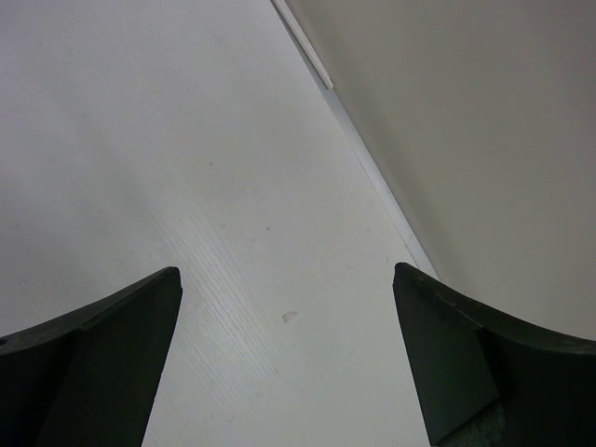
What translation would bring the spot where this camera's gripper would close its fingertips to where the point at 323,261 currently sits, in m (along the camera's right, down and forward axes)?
(0.031, 0.019, 0.259)

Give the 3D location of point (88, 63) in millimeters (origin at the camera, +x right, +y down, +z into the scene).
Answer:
(-188, -145, 325)

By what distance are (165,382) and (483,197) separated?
36.5 cm

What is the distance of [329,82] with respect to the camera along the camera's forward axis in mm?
450

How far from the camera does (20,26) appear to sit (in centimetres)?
30.5

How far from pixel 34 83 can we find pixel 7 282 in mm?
165

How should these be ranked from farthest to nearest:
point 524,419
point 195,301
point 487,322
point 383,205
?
point 383,205, point 195,301, point 487,322, point 524,419

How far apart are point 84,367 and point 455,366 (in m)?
0.088

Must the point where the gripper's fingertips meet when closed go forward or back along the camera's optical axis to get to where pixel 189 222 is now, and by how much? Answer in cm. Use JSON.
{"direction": "forward", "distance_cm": 19.9}

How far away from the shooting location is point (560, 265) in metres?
0.364

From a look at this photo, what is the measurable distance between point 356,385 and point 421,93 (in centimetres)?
32.3

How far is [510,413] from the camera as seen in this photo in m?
0.068

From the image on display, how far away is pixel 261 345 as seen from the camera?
1.202 feet

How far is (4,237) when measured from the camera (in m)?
0.284

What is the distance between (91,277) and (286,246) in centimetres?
18.3

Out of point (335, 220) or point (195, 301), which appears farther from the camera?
point (335, 220)

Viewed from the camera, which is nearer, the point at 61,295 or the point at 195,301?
the point at 61,295

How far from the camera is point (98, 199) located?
0.316m

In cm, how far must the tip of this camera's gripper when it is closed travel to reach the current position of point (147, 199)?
23.2

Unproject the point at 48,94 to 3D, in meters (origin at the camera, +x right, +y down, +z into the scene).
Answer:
(-0.213, -0.112, 0.309)

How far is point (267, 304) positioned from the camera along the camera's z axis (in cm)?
37.4

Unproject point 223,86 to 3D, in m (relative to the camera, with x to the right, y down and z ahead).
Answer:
(-0.080, -0.145, 0.379)

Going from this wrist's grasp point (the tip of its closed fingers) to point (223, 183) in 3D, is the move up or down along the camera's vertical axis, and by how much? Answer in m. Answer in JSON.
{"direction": "up", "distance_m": 0.061}

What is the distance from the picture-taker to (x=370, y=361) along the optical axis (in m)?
0.421

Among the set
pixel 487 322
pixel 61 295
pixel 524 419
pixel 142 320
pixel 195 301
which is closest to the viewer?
pixel 524 419

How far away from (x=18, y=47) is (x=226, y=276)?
0.261 metres
